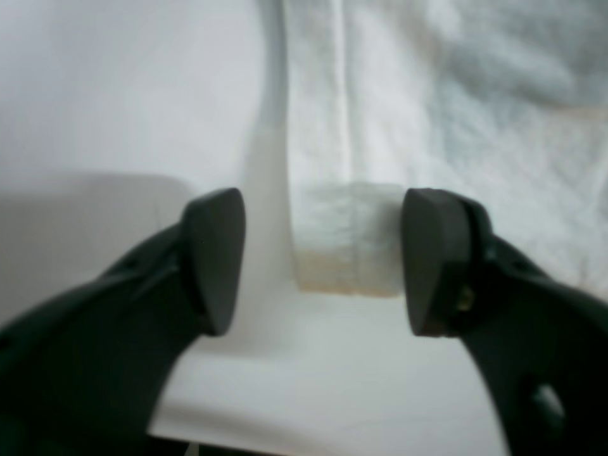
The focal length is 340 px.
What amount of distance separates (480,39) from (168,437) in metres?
0.218

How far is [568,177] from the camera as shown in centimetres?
10.8

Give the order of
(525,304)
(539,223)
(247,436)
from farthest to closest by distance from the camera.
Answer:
(247,436)
(539,223)
(525,304)

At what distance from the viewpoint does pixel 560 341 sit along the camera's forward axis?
57mm

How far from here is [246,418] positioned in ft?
0.528

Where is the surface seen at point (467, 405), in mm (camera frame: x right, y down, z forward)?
(66, 71, 131)

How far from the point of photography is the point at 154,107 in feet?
0.479

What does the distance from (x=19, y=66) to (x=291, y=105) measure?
0.413ft

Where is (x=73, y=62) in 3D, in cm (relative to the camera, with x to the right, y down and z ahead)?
(-9.6, -7.0, 15.2)

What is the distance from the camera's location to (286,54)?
127 mm

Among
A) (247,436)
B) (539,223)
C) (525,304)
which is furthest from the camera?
(247,436)

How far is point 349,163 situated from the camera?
4.85 inches

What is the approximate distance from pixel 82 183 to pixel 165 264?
108 mm

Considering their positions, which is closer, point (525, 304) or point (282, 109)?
point (525, 304)

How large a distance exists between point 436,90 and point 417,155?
0.073 ft

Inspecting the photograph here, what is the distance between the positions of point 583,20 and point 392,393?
14.6 cm

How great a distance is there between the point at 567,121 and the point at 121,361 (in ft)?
0.458

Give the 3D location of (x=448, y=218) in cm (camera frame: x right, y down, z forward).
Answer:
(3.4, -0.2, 7.8)

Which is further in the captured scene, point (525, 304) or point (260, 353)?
point (260, 353)

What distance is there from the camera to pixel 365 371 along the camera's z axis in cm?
14.1

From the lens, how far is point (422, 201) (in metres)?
0.090

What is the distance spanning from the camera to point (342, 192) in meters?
0.126
